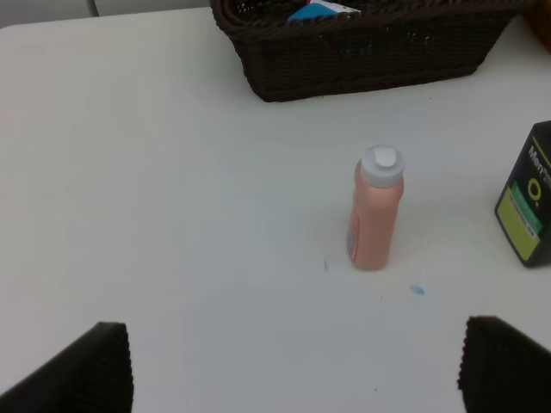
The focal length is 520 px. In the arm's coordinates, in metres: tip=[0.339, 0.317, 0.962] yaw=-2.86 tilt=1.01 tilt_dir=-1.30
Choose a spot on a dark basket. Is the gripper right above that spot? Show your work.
Dark basket: at (400, 42)
Spot straight below the gripper: below the picture
Error right in the picture: about 0.114 m
Error up in the picture: about 0.365 m
Picture right, in the arm's axes = (cos(yaw), sin(yaw)) = (cos(-2.86), sin(-2.86)) = (-0.961, -0.278)
Picture up, in the arm's axes = (-sin(yaw), cos(yaw)) = (0.278, -0.961)
Move = error right * picture right + error up * picture up = 0.114 * (-0.961, -0.278) + 0.365 * (0.278, -0.961) = (-0.008, -0.382) m
Target = tip + move = (0.339, 0.317) + (-0.008, -0.382) = (0.331, -0.065) m
Distance to move = sqrt((-0.008)^2 + (-0.382)^2) = 0.382 m
Lined up (within 0.02 m)? 0.382 >= 0.02, so no
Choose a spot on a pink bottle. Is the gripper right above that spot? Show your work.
Pink bottle: at (380, 171)
Spot straight below the gripper: below the picture
Error right in the picture: about 0.064 m
Error up in the picture: about 0.168 m
Picture right, in the arm's axes = (cos(yaw), sin(yaw)) = (cos(-2.86), sin(-2.86)) = (-0.961, -0.278)
Picture up, in the arm's axes = (-sin(yaw), cos(yaw)) = (0.278, -0.961)
Move = error right * picture right + error up * picture up = 0.064 * (-0.961, -0.278) + 0.168 * (0.278, -0.961) = (-0.015, -0.179) m
Target = tip + move = (0.339, 0.317) + (-0.015, -0.179) = (0.324, 0.138) m
Distance to move = sqrt((-0.015)^2 + (-0.179)^2) = 0.180 m
Lined up (within 0.02 m)? 0.180 >= 0.02, so no
